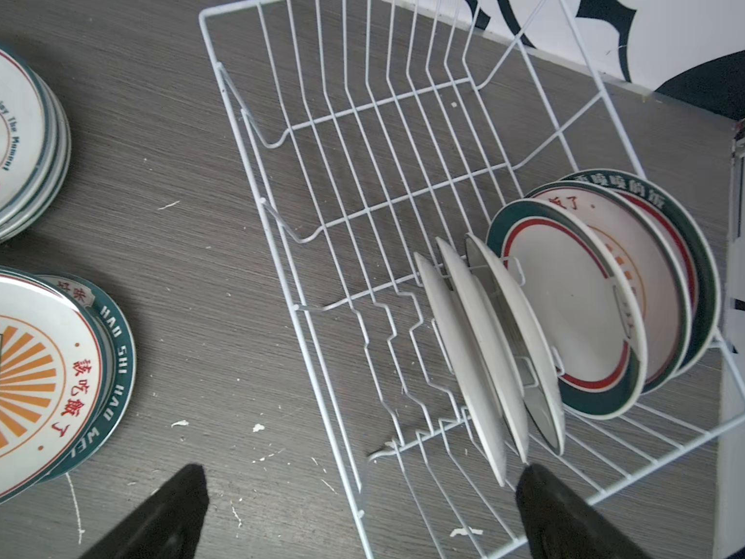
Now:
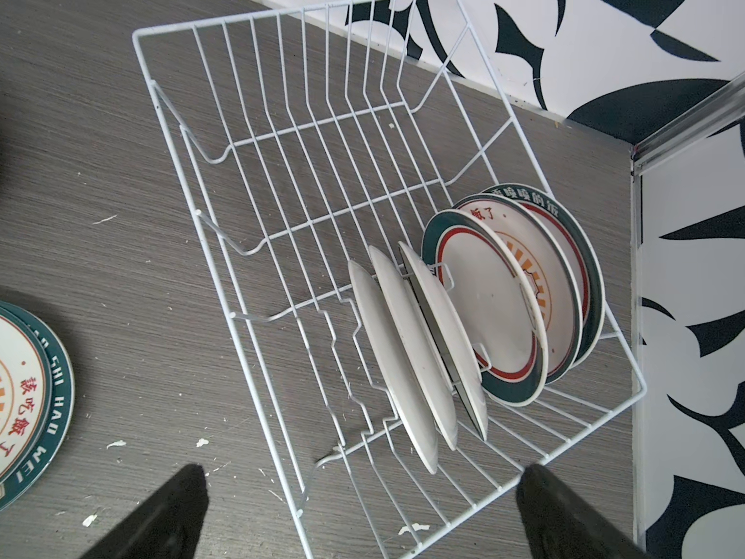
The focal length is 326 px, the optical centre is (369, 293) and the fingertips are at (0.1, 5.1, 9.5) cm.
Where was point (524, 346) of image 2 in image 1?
[607, 352]
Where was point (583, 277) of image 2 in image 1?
[689, 276]
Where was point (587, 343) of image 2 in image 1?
[693, 357]
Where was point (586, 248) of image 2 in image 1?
[698, 245]
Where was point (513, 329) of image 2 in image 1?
[595, 332]
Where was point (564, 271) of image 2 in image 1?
[669, 270]
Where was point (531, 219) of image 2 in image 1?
[629, 210]
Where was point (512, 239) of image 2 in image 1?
[600, 232]
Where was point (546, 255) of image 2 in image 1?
[646, 251]
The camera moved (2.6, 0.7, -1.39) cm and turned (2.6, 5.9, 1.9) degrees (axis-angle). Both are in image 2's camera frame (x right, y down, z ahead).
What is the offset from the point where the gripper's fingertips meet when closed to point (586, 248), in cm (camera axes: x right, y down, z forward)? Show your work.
Match in image 1: (698, 245)
Lens distortion: small
With the camera's turn undone = (698, 245) rotated by (-2.6, -5.9, -1.9) degrees = (633, 254)
Shift in x = 633 - 586 = 47 px
Pixels from centre = 633 - 369 = 264 px
Depth = (focal length * move right - pixels from centre * move ahead) / shift = (326 * 2.6 - 264 * (-1.39)) / 47 = (847.6 - (-366.96)) / 47 = 1214.56 / 47 = 25.8 cm
Right of the camera ~ 17.3 cm
Down from the camera ~ -3.4 cm
Offset = (right, down, depth) - fingertips = (17.3, -3.4, 25.8) - (0.1, 5.1, 9.5) = (17.2, -8.5, 16.3) cm
Between the fingers? no
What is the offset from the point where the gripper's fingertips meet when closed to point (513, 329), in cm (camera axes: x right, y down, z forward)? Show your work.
Match in image 1: (595, 332)
Lens distortion: small
With the camera's turn undone = (595, 332) rotated by (-2.6, -5.9, -1.9) degrees = (551, 338)
Shift in x = 551 - 513 = 38 px
Pixels from centre = 551 - 369 = 182 px
Depth = (focal length * move right - pixels from centre * move ahead) / shift = (326 * 2.6 - 182 * (-1.39)) / 38 = (847.6 - (-252.98)) / 38 = 1100.58 / 38 = 29.0 cm
Right of the camera ~ 12.8 cm
Down from the camera ~ 3.0 cm
Offset = (right, down, depth) - fingertips = (12.8, 3.0, 29.0) - (0.1, 5.1, 9.5) = (12.7, -2.1, 19.5) cm
Between the fingers? no
